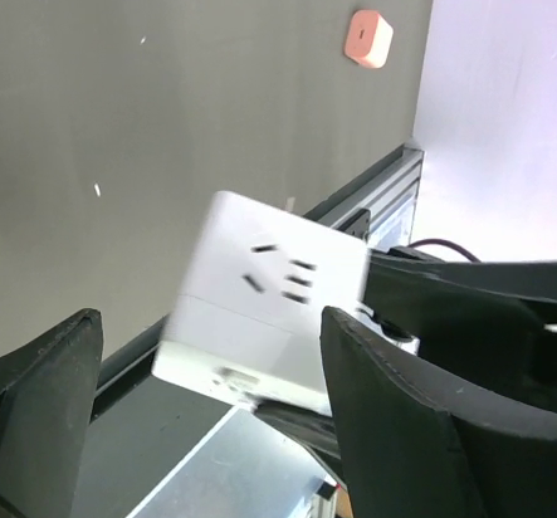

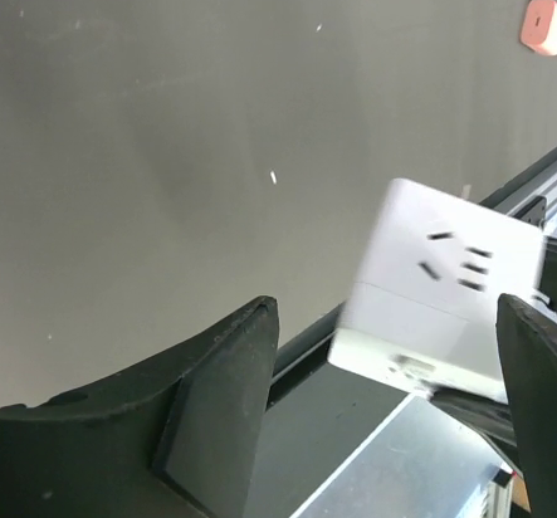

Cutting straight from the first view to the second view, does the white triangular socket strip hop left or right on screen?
Right
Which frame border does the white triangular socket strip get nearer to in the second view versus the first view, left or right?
Right
